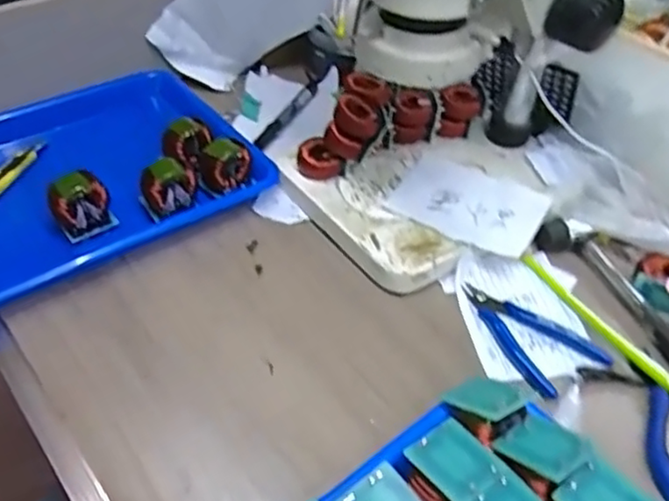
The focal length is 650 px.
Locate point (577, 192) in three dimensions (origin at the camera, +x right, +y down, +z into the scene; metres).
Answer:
(0.231, -0.055, 0.636)

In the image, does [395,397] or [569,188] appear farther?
[569,188]

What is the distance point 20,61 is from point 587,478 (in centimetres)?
64.3

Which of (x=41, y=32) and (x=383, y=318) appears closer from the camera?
(x=383, y=318)

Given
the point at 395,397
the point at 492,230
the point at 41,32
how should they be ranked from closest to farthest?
1. the point at 395,397
2. the point at 492,230
3. the point at 41,32

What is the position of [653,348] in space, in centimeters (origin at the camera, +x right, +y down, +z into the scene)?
(25.9, 8.0, 54.0)

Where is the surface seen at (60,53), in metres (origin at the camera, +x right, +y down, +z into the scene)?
(-0.291, -0.209, 0.681)

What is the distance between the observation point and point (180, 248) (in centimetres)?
58.4

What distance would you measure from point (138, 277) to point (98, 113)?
0.806ft

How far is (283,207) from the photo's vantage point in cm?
61.9

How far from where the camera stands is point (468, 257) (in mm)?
584

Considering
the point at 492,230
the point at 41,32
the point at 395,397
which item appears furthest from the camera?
the point at 41,32

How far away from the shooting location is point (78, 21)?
2.187 ft

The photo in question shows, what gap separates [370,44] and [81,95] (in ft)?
1.22

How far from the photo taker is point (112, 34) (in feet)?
2.29

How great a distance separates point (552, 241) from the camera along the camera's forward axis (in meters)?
0.60

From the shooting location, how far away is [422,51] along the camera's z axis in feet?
1.58

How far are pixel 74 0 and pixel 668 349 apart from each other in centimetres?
63.7

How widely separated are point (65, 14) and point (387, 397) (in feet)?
1.62

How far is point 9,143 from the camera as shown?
0.67m

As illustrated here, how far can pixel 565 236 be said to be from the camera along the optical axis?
0.60 m

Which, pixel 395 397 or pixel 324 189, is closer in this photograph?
pixel 395 397

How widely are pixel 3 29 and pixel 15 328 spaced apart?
308 mm
